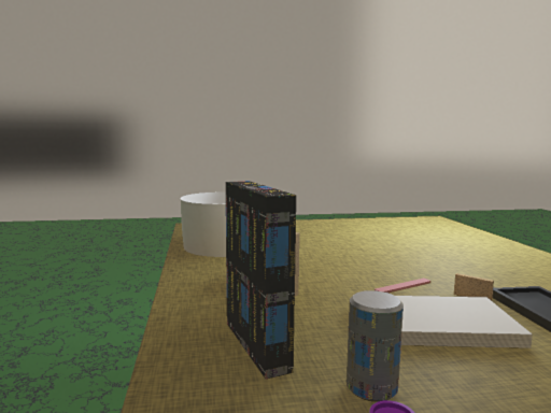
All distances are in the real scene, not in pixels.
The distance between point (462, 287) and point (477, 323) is 18.5 centimeters.
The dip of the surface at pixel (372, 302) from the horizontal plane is 1°.
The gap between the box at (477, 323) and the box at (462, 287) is 3.9 centimeters.
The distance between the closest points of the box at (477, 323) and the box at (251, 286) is 14.2 centimeters.
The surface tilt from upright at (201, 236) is 3°.
